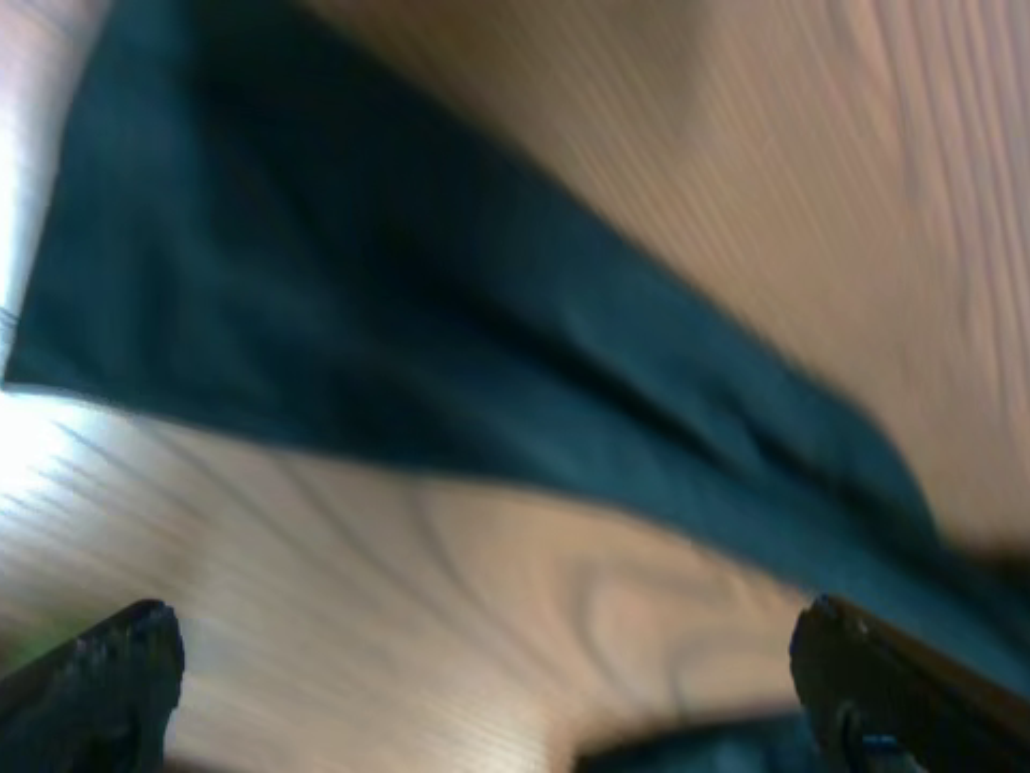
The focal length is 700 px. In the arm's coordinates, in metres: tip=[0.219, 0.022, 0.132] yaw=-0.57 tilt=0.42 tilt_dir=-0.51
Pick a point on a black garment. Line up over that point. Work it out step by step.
Black garment: at (325, 286)
Going straight down, the gripper lands at: (294, 315)
Offset right in the image ≈ 0.010 m
Offset up in the image ≈ 0.008 m
Image right, in the arm's axes = (cos(yaw), sin(yaw)) = (cos(-0.57), sin(-0.57)) = (0.842, -0.540)
Image up, in the arm's axes = (-sin(yaw), cos(yaw)) = (0.540, 0.842)
Move = offset right · image right + offset up · image up = 0.010 · (0.842, -0.540) + 0.008 · (0.540, 0.842) = (0.013, 0.001) m
Goal = tip + move = (0.219, 0.022) + (0.013, 0.001) = (0.232, 0.023) m
Distance to move = √(0.013² + 0.001²) = 0.013 m
Lined up to begin with (within 0.02 m)? 0.013 < 0.02, so yes
